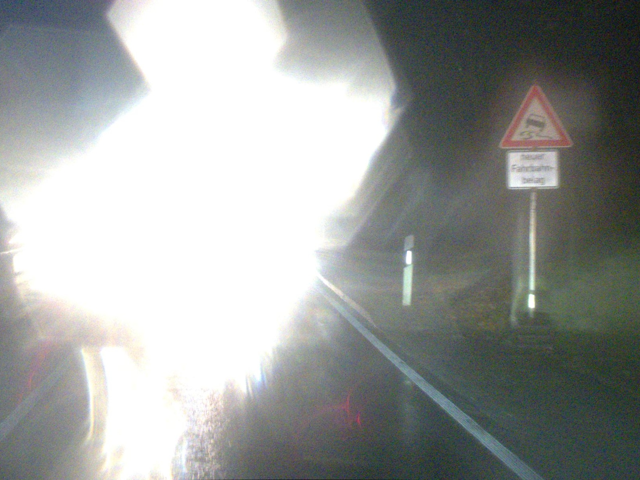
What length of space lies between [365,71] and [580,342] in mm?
40098

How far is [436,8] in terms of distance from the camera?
105 feet

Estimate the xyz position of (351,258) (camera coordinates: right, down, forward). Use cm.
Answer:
(92, 54, 4053)

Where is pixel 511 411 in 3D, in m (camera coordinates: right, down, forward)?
(1.52, 1.35, 10.89)

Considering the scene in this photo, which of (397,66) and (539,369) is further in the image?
(397,66)

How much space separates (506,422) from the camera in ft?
34.2

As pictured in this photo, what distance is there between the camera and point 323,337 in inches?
1964

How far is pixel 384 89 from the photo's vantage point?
4950cm

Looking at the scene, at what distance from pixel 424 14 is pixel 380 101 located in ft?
53.0

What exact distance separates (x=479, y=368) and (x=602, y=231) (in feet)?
17.1

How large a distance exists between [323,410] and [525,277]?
31161 millimetres

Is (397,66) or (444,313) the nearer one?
(444,313)

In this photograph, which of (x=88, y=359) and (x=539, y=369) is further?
(x=88, y=359)

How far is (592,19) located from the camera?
19293mm

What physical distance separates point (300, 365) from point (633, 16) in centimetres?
3320

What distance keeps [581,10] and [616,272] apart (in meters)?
4.63

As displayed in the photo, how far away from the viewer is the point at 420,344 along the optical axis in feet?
54.3

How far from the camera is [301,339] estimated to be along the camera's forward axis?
49767 mm

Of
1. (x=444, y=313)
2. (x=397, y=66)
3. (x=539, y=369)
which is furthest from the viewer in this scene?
(x=397, y=66)

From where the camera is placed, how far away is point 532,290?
58.4 ft

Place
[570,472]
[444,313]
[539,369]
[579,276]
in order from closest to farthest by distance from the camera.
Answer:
1. [570,472]
2. [539,369]
3. [579,276]
4. [444,313]

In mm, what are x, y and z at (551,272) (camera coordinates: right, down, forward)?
(2968, 409, 17647)

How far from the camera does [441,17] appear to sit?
31924mm
